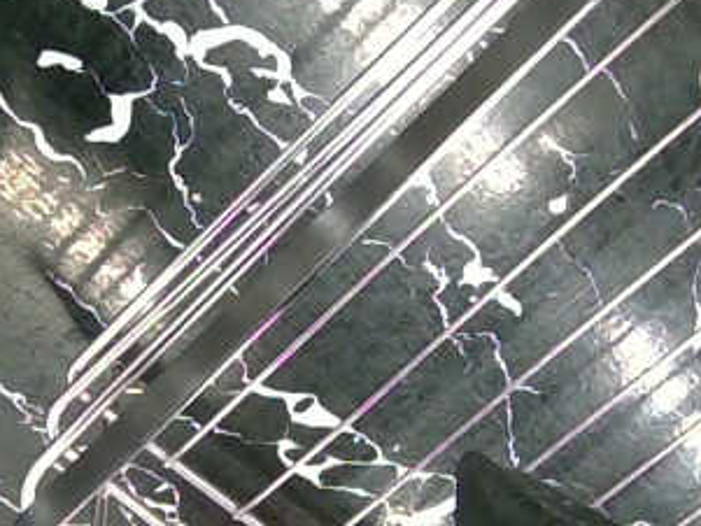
Which of the point at 357,164 or the point at 671,354 is the shorter distance from the camera?
Options: the point at 357,164 | the point at 671,354
=> the point at 357,164
Which of the point at 215,401 or the point at 285,5 is the shorter distance from the camera?
Options: the point at 215,401 | the point at 285,5
=> the point at 285,5
Depth to the point at 301,110, please.
Options: 144 millimeters | 762 millimeters | 251 millimeters | 437 millimeters
=> 251 millimeters
Please estimate how far the point at 671,354 lies from the point at 301,110.
Options: 81 millimeters | 551 millimeters | 290 millimeters | 153 millimeters
=> 153 millimeters
Range to the point at 303,43?
Options: 1091 millimeters | 2303 millimeters | 517 millimeters | 245 millimeters
=> 245 millimeters
Could you work out the distance between the point at 285,5 and the point at 215,401?
Options: 506 millimeters | 311 millimeters | 192 millimeters | 118 millimeters
=> 118 millimeters
